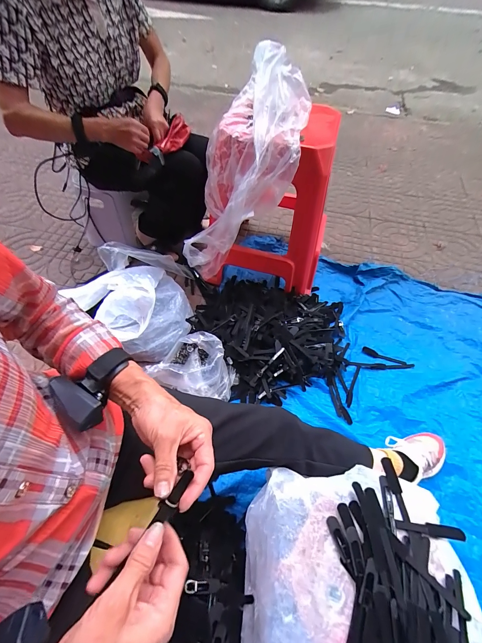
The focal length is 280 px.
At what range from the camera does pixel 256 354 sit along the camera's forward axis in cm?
82.4

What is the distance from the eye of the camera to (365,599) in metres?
0.390

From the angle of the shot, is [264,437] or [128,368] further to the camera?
[264,437]

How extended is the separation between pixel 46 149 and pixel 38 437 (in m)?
1.795

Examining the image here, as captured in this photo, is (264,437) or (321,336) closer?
(264,437)

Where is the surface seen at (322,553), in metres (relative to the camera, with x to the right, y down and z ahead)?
(0.124, 0.355, 0.429)

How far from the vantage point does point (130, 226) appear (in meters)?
1.128

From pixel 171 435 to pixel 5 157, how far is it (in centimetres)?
189.7

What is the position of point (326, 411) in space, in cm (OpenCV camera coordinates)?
(24.7, 26.0, 81.2)

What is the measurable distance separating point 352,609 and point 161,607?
33.3 centimetres

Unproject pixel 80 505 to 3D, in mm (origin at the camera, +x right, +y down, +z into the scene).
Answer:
(-177, 202, 309)

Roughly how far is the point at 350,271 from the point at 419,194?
900mm

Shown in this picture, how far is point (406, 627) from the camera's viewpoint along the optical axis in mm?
374

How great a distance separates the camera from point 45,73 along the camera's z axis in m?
0.698

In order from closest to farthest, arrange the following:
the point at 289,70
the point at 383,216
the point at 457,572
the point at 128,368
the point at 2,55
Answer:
the point at 128,368
the point at 457,572
the point at 2,55
the point at 289,70
the point at 383,216

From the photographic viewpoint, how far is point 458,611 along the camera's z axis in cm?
38.6

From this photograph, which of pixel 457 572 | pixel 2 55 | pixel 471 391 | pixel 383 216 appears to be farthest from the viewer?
pixel 383 216

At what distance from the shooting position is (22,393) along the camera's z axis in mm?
224

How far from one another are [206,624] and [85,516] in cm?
31.2

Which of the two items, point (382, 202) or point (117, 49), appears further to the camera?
point (382, 202)

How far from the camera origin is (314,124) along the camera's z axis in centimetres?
80.4

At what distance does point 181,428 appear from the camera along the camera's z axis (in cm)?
29.6

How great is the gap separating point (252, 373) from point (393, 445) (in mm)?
394
